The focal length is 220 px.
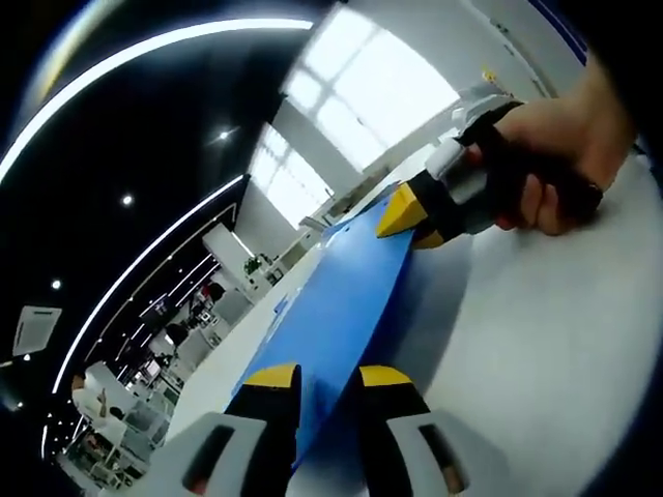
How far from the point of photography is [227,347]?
65.6 cm

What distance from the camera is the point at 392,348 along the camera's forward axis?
0.165 metres

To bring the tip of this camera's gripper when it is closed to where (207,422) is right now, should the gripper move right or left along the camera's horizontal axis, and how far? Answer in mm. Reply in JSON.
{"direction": "left", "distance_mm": 40}

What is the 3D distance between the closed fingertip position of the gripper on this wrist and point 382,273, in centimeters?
6.4

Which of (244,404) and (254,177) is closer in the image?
(244,404)

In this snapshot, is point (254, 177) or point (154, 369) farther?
point (254, 177)

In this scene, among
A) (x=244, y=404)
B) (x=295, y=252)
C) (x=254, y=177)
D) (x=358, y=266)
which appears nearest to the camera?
(x=244, y=404)

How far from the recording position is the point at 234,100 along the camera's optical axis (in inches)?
89.22

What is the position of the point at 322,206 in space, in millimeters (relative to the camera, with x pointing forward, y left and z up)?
(3917, 115, 1011)

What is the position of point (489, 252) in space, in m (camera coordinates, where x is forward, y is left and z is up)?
(0.157, -0.143, 0.009)

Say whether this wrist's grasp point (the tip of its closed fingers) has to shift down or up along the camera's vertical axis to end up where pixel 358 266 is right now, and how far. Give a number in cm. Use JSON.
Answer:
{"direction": "up", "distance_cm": 4.6}

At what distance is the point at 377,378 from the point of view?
90 millimetres

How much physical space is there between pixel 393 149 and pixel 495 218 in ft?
8.620

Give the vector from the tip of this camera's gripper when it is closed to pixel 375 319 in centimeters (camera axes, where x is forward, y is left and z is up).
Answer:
(-0.6, -2.9, 1.8)

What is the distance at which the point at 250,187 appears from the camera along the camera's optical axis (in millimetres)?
4903

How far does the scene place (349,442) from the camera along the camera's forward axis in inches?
3.75

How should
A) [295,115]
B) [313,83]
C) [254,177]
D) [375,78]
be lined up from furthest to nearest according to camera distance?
[254,177], [295,115], [313,83], [375,78]

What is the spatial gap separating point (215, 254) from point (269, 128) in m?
3.892

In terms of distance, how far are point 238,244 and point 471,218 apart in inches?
256.33

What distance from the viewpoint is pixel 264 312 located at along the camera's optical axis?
672mm

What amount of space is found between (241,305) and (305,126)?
2626 mm

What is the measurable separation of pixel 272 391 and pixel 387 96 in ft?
8.568

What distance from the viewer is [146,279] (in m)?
3.833

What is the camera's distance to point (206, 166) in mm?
3172

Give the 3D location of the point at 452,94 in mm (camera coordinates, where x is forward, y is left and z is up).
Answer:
(1384, -1187, 1611)

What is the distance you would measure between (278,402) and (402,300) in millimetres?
168

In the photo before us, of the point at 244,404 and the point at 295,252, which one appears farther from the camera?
the point at 295,252
